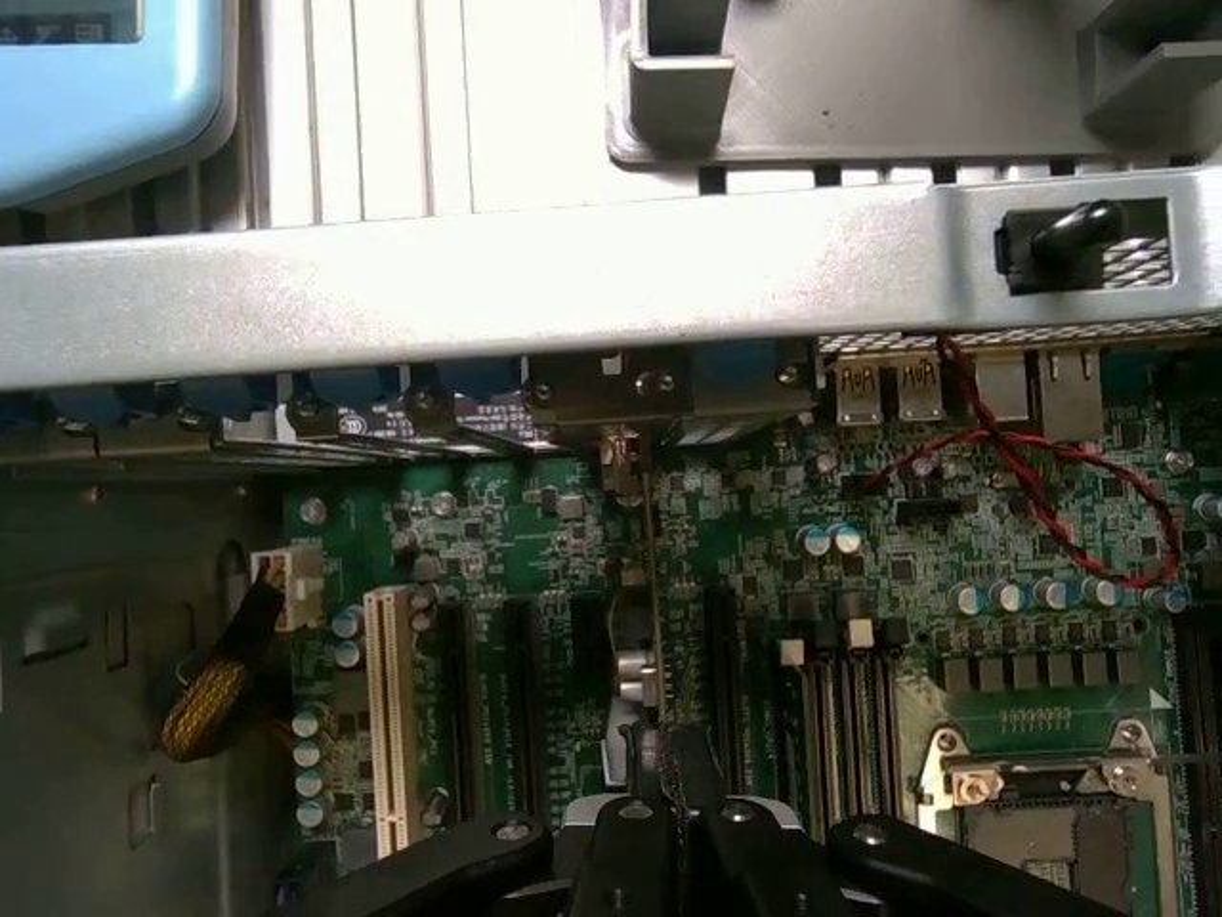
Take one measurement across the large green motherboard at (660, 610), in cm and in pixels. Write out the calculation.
Real size ≈ 26.5 cm
Endpoints: (326, 594), (1175, 637)
Size in the image = √((1175 − 326)² + (637 − 594)²) = 850 px
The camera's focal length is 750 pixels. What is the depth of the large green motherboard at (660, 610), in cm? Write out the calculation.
Depth = focal length × real size / size in the image = 750 × 26.5 / 850 = 23.4 cm
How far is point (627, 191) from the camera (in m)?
0.259
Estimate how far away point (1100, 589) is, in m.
0.223
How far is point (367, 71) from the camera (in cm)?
26.4
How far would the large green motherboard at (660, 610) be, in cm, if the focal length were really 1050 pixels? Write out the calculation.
Depth = focal length × real size / size in the image = 1050 × 26.5 / 850 = 32.7 cm
